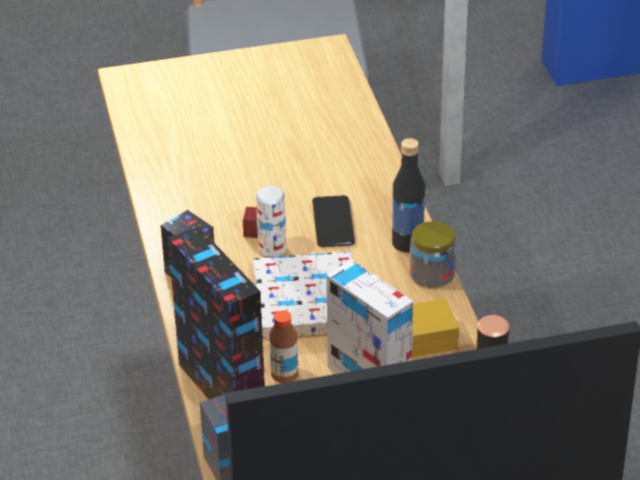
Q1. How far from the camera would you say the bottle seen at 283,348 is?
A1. 10.2 ft

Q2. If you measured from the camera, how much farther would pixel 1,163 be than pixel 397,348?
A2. 6.6 ft

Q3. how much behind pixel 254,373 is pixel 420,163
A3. 6.5 ft

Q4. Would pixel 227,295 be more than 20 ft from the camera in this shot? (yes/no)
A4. no

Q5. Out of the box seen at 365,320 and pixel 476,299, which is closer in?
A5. the box seen at 365,320

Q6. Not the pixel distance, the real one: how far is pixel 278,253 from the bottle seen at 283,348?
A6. 1.1 ft

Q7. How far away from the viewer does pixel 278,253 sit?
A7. 11.2 ft

